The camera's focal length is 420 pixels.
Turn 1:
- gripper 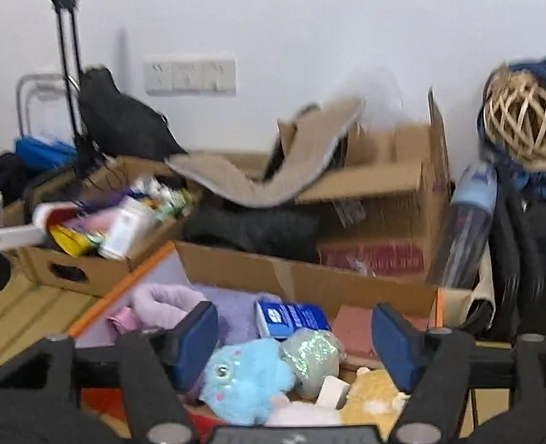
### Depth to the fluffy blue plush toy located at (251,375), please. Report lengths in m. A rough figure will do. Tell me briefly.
About 0.35 m.

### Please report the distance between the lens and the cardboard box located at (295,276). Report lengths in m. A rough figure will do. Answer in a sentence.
It's roughly 0.48 m from the lens.

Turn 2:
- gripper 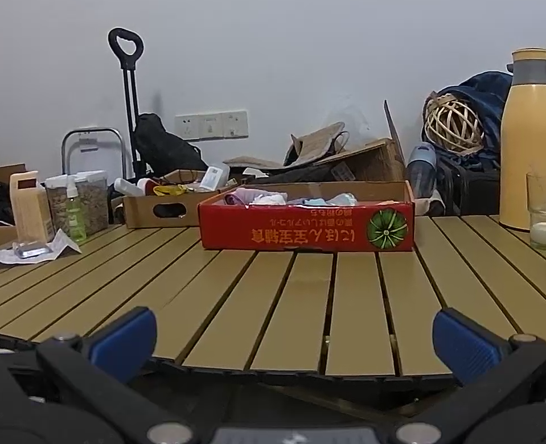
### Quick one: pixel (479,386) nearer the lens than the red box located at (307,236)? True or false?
true

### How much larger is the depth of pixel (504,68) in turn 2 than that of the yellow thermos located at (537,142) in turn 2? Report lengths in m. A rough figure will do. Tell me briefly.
0.60 m more distance.

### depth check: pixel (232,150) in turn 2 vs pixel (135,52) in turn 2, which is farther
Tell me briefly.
Probably pixel (232,150) in turn 2.

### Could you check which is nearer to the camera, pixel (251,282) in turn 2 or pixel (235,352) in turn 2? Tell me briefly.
Pixel (235,352) in turn 2, I think.

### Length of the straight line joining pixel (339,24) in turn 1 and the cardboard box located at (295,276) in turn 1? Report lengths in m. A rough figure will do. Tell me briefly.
~0.62 m

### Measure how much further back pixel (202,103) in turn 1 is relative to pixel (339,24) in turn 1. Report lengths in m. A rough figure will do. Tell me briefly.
Roughly 0.17 m farther from the camera.

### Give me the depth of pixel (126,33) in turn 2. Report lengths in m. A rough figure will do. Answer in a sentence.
I'd estimate 1.13 m.

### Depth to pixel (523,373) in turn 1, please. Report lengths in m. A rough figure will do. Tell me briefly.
0.07 m.

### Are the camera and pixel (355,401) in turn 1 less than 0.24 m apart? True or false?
false

